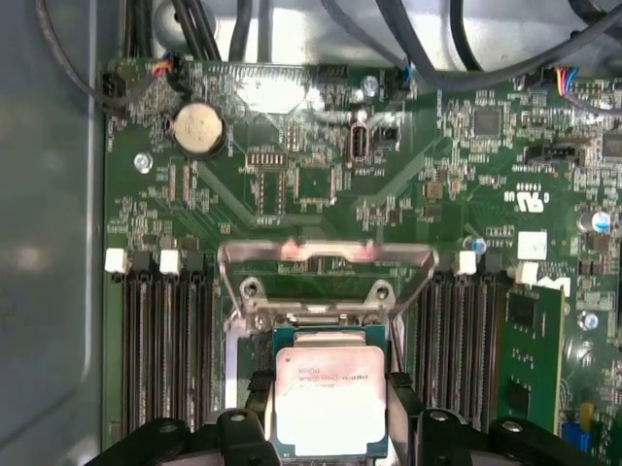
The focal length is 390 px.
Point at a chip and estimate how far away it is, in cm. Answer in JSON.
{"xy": [487, 120], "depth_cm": 16.6}
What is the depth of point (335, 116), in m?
0.164
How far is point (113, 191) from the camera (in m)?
0.161
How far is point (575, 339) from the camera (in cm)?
16.9
